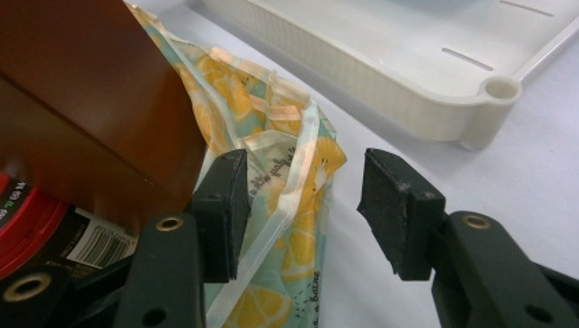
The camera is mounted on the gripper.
3D dist point (36,167) to the brown box seen at (88,89): 3.8 centimetres
camera-to-brown box seen at (88,89) distance: 8.4 centimetres
estimated 3D distance, point (52,263) to point (309,161): 11.9 centimetres
point (52,263) camera range: 12.8 centimetres
